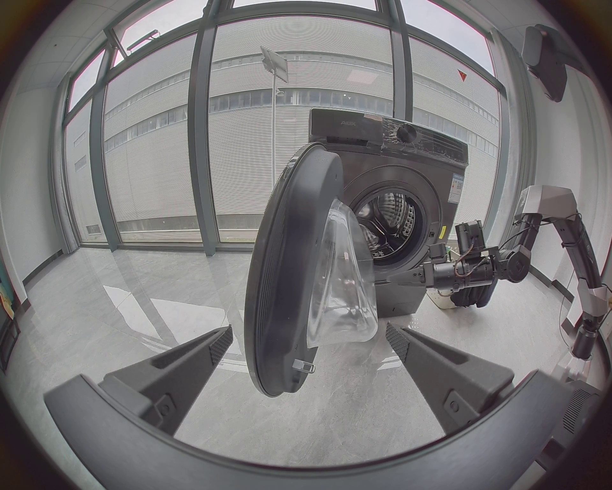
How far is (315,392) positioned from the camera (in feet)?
1.489

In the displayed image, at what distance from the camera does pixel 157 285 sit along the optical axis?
2.894ft

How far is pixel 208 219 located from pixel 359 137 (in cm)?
122.1

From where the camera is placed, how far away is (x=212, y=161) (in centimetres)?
109.7

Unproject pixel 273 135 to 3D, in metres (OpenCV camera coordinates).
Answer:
(-0.225, -0.776, 1.035)

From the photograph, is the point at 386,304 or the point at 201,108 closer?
the point at 386,304

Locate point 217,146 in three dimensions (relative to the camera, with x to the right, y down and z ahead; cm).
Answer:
(-66.5, -74.2, 104.9)

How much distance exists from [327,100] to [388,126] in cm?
85.2

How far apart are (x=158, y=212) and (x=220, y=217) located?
672 millimetres

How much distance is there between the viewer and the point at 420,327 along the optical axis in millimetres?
677

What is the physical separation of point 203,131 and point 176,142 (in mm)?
285

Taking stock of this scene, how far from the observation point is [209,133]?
1002mm

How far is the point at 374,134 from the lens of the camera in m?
0.402

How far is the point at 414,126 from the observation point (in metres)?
0.387

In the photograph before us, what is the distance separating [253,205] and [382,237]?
3.159 ft

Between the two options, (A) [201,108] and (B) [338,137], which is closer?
(B) [338,137]

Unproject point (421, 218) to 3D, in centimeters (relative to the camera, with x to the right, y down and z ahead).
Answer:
(42.2, -9.5, 52.7)

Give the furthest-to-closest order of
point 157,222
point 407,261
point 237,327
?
1. point 157,222
2. point 237,327
3. point 407,261

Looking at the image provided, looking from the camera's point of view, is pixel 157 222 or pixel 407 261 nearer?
pixel 407 261

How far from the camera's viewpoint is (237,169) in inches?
44.81

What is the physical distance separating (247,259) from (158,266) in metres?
0.788

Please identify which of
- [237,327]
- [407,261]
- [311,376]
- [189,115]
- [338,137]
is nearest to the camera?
[338,137]

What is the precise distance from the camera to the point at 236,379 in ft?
1.573
